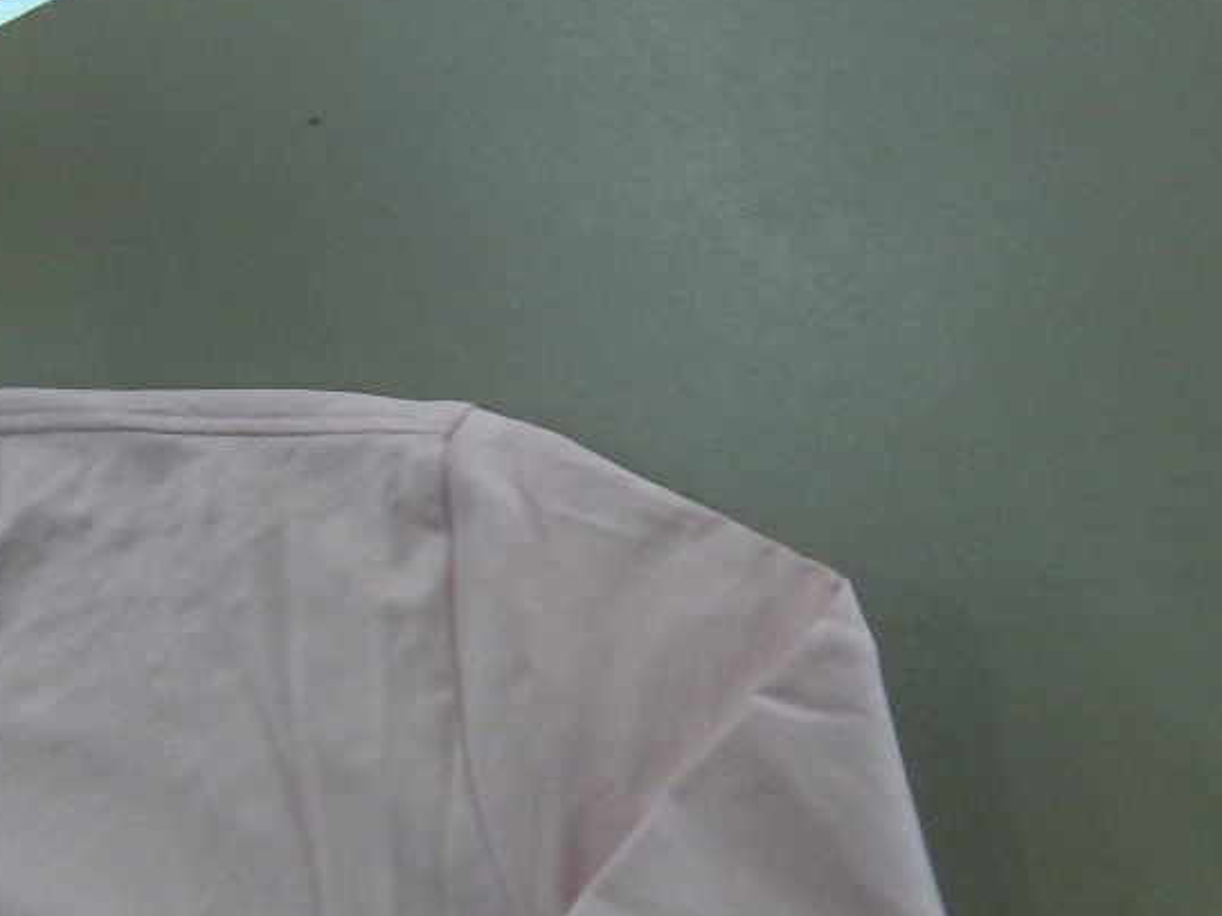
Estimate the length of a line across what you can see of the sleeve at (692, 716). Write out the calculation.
Real span ≈ 8.4 cm
Endpoints: (471, 776), (878, 666)
Apparent span = √((878 - 471)² + (776 - 666)²) = 422 px
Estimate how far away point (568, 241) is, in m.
0.246
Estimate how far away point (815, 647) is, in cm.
18.7
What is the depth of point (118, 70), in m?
0.291
